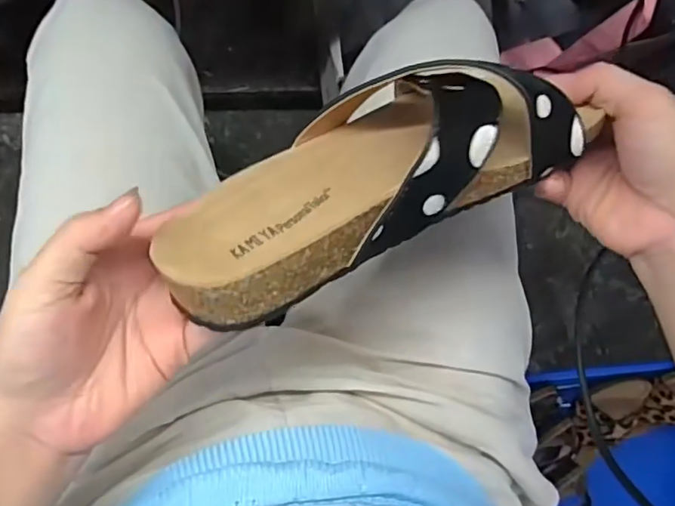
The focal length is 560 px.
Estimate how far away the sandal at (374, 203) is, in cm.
27.0
